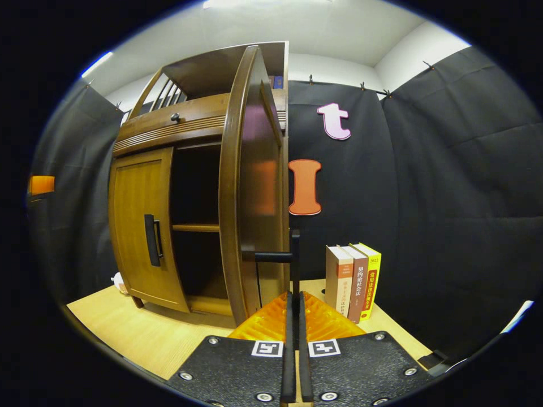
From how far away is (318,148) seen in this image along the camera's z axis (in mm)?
949

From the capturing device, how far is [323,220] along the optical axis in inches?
36.69

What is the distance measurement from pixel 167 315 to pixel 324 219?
35.68 inches

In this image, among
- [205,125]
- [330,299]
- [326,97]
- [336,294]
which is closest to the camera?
[205,125]

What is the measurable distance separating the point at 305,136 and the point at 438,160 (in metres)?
0.749

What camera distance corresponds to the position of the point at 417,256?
27.12 inches

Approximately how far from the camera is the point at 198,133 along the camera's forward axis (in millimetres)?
392

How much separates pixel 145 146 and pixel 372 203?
3.542 ft

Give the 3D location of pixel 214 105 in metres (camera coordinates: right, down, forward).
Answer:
(-0.158, -0.291, 0.396)

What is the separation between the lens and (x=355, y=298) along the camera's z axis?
418 millimetres

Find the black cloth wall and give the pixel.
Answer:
[455,198]

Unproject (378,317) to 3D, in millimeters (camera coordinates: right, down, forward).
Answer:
(349, 447, 417)

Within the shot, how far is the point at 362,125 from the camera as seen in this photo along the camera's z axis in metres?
0.945

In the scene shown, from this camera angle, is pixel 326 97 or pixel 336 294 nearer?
pixel 336 294

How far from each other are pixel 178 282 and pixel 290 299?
1.454 ft

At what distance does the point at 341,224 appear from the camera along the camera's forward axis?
3.026 feet

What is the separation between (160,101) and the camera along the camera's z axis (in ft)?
3.311

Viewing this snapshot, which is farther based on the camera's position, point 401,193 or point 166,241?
point 401,193
